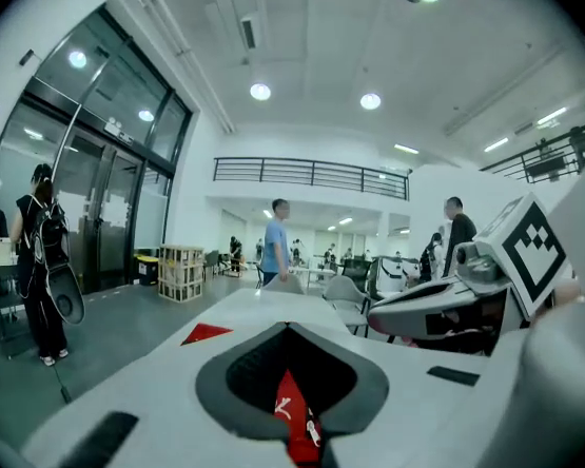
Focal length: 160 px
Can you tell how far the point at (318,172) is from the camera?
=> Depth: 4.429 meters.
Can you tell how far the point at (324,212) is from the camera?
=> Depth: 4.847 meters.
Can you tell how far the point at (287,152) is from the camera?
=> Depth: 4.464 meters.
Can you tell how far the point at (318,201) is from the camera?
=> Depth: 4.337 meters.
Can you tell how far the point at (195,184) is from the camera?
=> Depth: 3.632 meters.
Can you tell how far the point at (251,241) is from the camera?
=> Depth: 5.544 meters.
